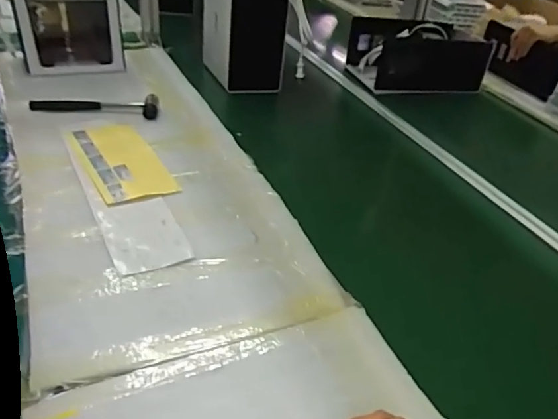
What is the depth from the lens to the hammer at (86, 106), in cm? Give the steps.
Edge pixels: (29, 107), (158, 107)
Real size across the line of sight ≈ 26.0 cm
Size in the image = 158 − 29 = 129 px
Focal length ≈ 530 px
Depth = focal length × real size ÷ size in the image = 530 × 26.0 ÷ 129 = 106.8 cm
